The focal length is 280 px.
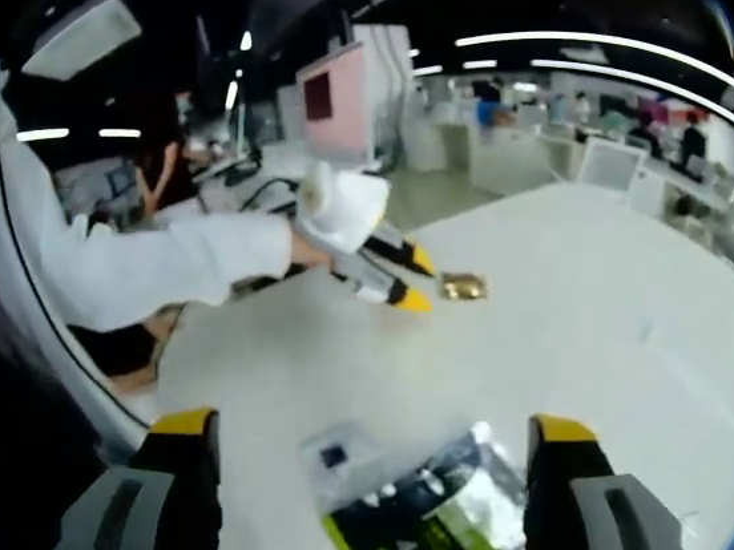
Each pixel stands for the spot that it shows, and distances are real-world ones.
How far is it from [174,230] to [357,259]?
0.620 ft

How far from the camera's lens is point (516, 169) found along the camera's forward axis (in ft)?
7.087

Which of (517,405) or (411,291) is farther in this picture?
(411,291)

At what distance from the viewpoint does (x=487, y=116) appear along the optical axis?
2.245 m

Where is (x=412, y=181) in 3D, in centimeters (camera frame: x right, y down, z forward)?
(53.5, -109.8, 315.1)

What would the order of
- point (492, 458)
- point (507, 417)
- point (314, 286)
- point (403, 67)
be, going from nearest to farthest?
point (492, 458)
point (507, 417)
point (314, 286)
point (403, 67)

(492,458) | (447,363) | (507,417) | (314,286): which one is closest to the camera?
(492,458)

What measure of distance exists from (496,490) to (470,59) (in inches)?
185.62

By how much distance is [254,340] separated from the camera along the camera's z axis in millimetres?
346

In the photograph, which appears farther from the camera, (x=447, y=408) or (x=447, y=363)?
(x=447, y=363)

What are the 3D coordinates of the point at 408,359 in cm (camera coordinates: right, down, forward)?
(4.5, 9.0, 29.0)

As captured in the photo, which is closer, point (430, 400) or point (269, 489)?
point (269, 489)

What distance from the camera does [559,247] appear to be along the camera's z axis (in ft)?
1.407

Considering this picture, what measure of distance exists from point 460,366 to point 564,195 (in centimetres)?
68.1

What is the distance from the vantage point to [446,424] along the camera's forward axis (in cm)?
21.9

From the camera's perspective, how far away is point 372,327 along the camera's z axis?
0.339 meters

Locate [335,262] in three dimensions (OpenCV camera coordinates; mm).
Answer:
(-30, -12, 275)

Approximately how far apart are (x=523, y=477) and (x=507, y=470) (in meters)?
0.016

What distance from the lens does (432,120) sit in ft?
9.102

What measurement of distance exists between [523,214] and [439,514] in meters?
0.596

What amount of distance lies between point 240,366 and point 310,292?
0.155 metres

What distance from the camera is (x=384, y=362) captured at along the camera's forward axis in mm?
292

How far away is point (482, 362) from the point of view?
26.9 centimetres
